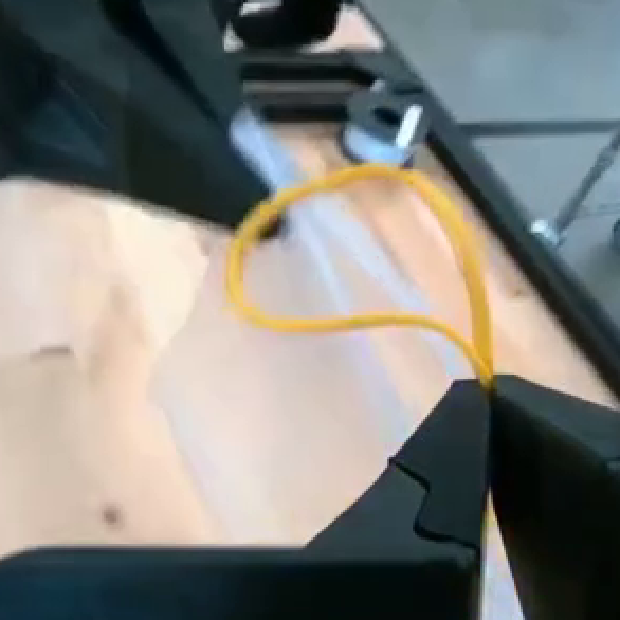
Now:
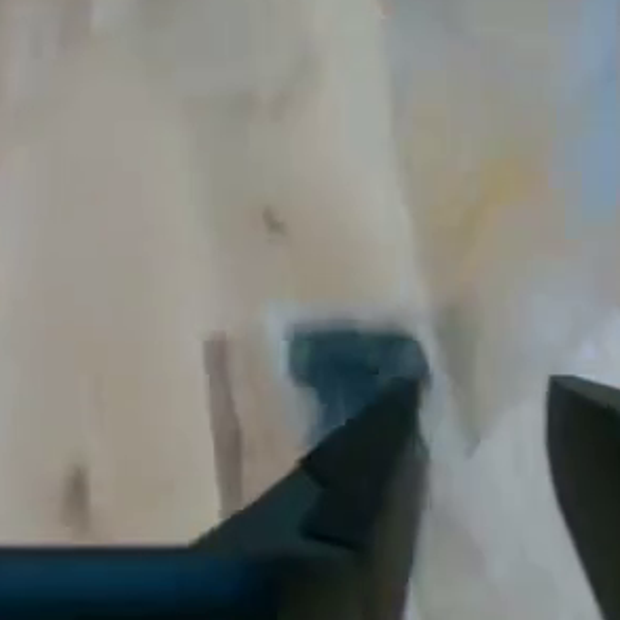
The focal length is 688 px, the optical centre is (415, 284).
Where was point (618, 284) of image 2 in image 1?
hidden
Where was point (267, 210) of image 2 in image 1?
[98, 505]
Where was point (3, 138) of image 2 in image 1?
out of view
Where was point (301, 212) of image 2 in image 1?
[137, 502]
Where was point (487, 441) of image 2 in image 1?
out of view
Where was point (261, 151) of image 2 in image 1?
[80, 426]
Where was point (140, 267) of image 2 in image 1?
out of view
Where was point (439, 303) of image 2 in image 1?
hidden
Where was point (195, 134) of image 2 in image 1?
out of view
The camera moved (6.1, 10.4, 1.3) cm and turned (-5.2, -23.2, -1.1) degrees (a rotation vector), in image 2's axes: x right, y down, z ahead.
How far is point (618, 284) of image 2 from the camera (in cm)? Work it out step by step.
In image 1: hidden, so can't triangulate
Depth ~ 31.9 cm
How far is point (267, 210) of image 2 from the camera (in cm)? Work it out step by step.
In image 1: (98, 505)
Lens distortion: small
Without the rotation = (98, 505) rotated by (5.2, 23.2, 1.1) degrees = (397, 418)
Parallax in y = 418 - 210 = 208 px
Pixels from centre = 418 - 284 = 134 px
Depth = (focal length * move down - pixels from centre * move ahead) / parallax = (688 * 10.4 - 134 * 1.3) / 208 = (7155.2 - 174.2) / 208 = 6981 / 208 = 33.6 cm
